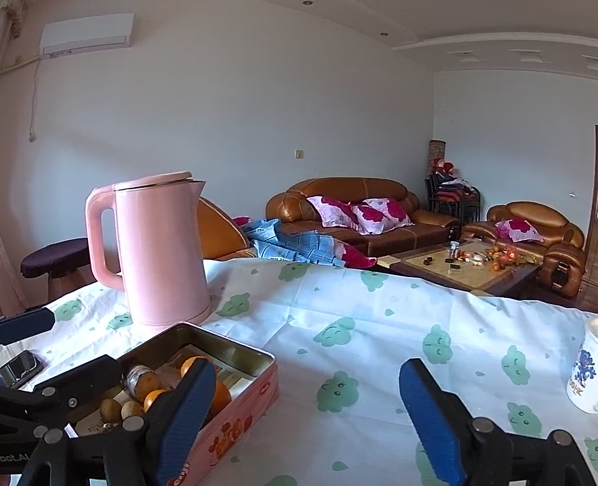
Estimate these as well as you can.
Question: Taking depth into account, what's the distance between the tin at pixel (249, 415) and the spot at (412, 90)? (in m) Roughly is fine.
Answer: 4.7m

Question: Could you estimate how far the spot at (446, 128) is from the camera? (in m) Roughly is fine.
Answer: 4.1m

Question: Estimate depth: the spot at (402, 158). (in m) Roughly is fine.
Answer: 3.9m

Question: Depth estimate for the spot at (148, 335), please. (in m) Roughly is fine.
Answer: 0.4m

